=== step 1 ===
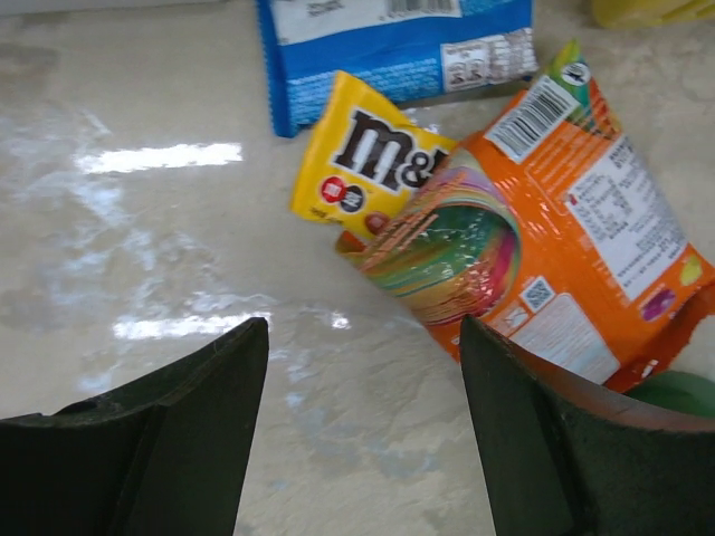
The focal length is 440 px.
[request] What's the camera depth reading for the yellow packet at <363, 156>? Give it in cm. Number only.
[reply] 19.5
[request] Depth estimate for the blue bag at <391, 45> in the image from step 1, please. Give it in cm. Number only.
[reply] 18.2
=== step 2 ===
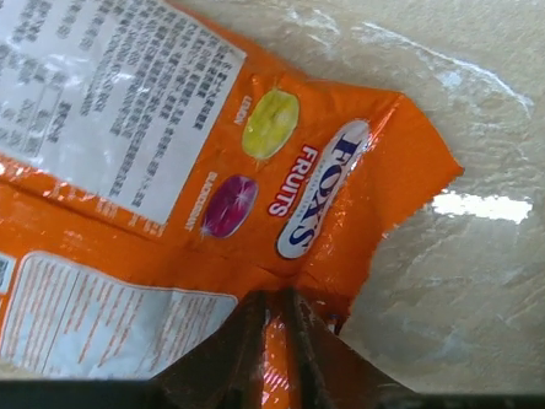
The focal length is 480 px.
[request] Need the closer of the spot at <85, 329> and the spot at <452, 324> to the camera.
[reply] spot at <85, 329>
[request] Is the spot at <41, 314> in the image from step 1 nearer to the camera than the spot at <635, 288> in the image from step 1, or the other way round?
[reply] spot at <635, 288> in the image from step 1
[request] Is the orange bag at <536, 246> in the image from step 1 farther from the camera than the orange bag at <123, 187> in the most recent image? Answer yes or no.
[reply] Yes.
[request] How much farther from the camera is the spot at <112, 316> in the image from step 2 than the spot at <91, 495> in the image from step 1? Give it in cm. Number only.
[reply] 6.8
